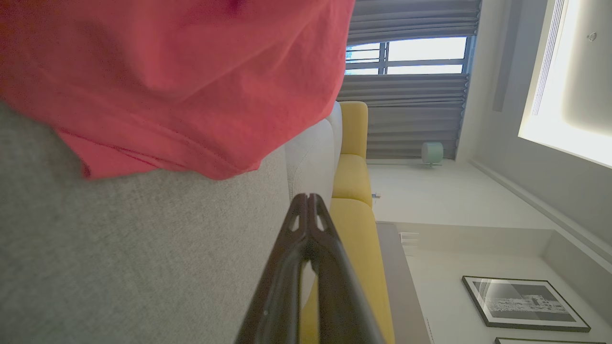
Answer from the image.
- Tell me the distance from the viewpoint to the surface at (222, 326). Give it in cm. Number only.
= 19.3
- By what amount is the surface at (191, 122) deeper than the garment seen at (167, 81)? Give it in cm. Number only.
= 4.0
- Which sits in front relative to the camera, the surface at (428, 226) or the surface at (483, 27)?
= surface at (428, 226)
